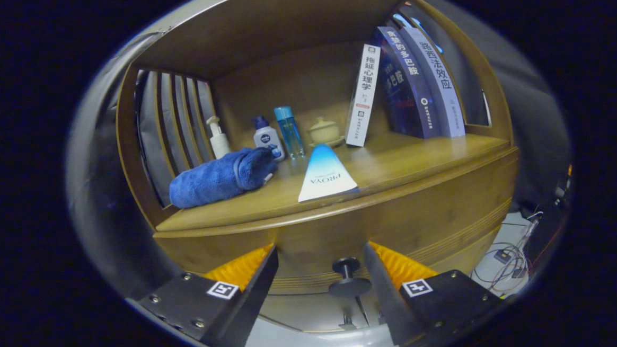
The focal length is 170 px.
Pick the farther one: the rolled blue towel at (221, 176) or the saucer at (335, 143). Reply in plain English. Given the rolled blue towel at (221, 176) and the saucer at (335, 143), the farther one from the lens is the saucer.
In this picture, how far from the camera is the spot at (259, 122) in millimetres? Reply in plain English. The camera is separated from the spot at (259, 122) by 400 mm.
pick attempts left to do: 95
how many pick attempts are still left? there are 95 pick attempts left.
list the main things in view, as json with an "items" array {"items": ["rolled blue towel", "white pump bottle", "white bottle with a dark blue top", "clear blue bottle", "small lidded pot", "white and blue tube", "books", "wooden shelf", "gripper fingers"]}
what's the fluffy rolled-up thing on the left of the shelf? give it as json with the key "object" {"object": "rolled towel"}
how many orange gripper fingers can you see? two
